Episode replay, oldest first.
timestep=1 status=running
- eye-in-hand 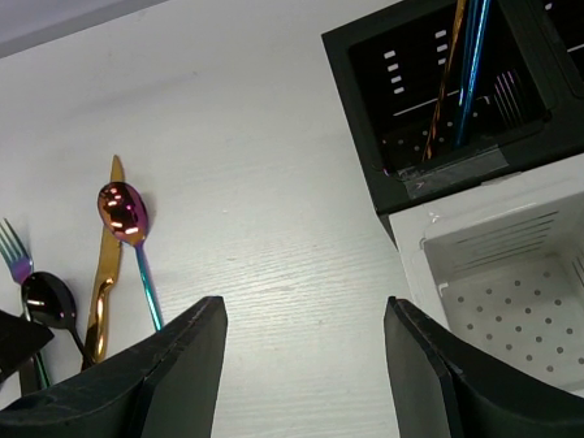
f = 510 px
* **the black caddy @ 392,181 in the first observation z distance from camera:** 9.3 inches
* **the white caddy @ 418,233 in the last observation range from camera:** 8.9 inches
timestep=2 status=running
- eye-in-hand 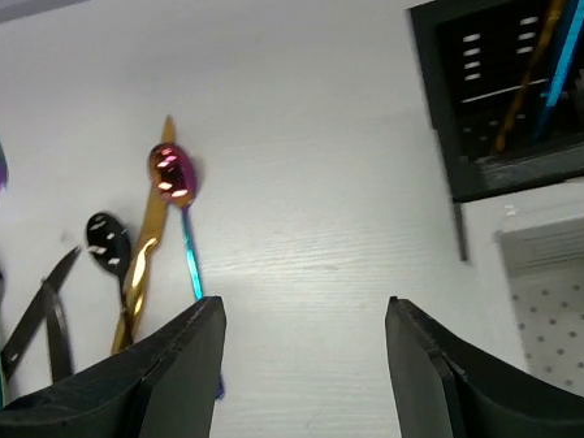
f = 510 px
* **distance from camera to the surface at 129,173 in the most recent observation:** 18.0 inches
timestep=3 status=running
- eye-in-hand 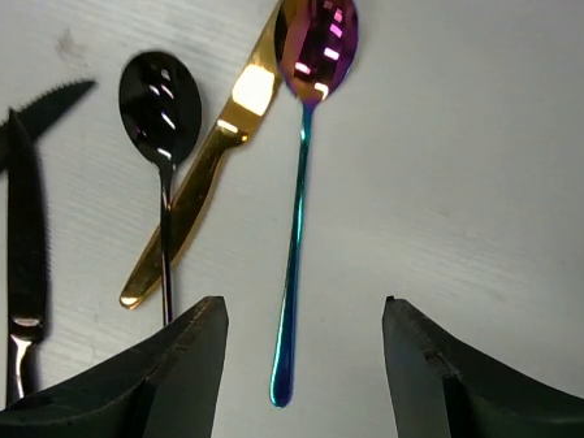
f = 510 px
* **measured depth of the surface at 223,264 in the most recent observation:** 10.3 inches
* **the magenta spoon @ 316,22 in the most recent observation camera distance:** 9.0 inches
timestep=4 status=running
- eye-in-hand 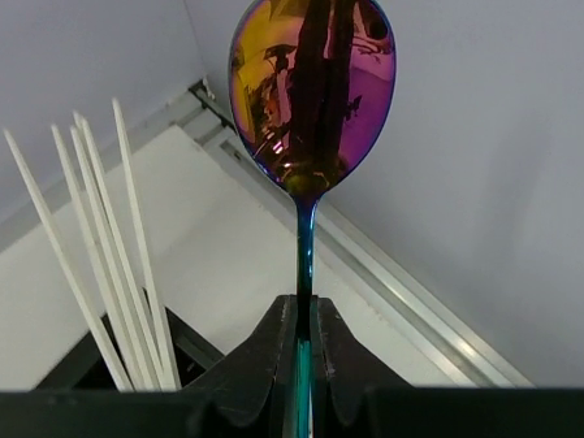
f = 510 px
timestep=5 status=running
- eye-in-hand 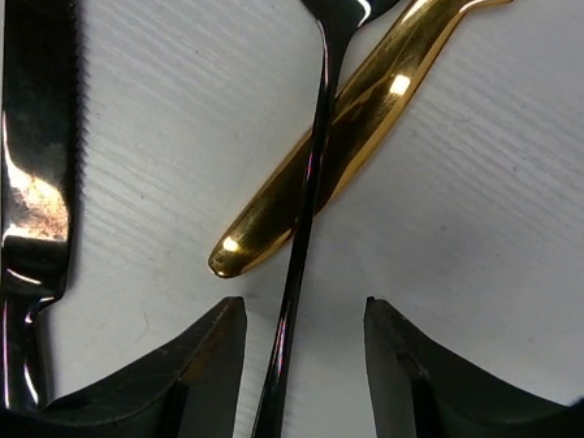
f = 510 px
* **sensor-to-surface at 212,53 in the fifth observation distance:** 5.1 inches
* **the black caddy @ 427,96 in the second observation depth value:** 9.7 inches
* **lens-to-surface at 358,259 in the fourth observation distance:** 16.3 inches
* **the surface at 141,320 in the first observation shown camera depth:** 16.0 inches
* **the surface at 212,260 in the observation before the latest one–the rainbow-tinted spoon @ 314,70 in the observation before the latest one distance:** 11.3 inches
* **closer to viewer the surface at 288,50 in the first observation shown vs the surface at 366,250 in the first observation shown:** The surface at 366,250 in the first observation shown
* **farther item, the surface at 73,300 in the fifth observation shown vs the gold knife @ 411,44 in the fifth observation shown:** The surface at 73,300 in the fifth observation shown
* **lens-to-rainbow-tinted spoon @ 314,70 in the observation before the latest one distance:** 4.7 inches
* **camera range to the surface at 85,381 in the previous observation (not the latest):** 9.1 inches
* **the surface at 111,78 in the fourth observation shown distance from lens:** 16.7 inches
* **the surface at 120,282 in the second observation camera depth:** 16.6 inches
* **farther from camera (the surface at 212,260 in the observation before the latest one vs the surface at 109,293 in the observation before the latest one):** The surface at 212,260 in the observation before the latest one
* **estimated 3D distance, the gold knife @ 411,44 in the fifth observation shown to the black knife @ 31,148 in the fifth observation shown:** 4.0 inches
